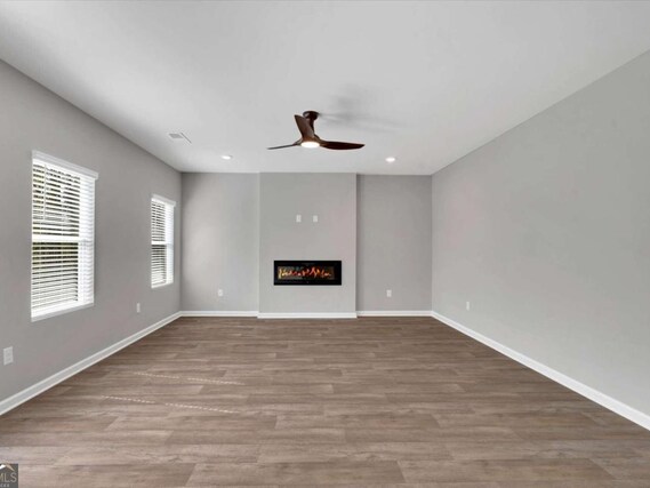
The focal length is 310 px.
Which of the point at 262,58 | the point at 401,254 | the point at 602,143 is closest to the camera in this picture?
the point at 262,58

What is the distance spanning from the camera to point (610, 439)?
2176mm

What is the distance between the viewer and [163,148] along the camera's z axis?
4.22m

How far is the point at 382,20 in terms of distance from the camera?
189 centimetres

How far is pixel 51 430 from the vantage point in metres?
2.06

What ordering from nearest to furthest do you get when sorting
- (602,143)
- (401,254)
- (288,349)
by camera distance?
(602,143) → (288,349) → (401,254)

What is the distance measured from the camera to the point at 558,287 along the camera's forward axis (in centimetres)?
310

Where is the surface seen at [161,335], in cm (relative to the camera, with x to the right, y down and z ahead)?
(-238, 132, 440)

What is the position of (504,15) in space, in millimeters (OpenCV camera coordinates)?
(1047, -1343, 1886)

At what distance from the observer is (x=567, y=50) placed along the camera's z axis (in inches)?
88.4

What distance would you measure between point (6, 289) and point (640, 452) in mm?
4496

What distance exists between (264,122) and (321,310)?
3.49 m

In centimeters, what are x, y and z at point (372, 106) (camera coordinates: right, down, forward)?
(45, -133, 305)

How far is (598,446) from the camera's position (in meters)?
2.10

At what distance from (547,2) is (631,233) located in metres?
1.76

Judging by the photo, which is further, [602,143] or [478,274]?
[478,274]

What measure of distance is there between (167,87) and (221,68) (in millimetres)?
610

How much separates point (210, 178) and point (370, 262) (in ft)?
11.1

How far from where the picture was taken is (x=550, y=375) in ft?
10.3

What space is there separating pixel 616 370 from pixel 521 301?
1120 millimetres

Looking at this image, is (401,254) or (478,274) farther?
(401,254)

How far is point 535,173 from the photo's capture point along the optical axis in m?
3.40

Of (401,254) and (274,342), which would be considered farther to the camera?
(401,254)
